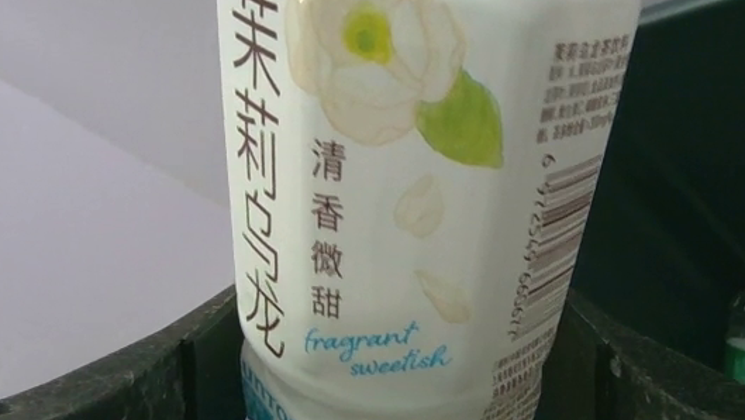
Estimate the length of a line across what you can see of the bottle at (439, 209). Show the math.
True size ≈ 5.4 cm
Opposite edges: (233, 209), (587, 209)
Apparent size = 587 - 233 = 354 px
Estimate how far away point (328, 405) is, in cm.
9.6
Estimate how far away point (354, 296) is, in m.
0.086
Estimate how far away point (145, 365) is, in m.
0.090
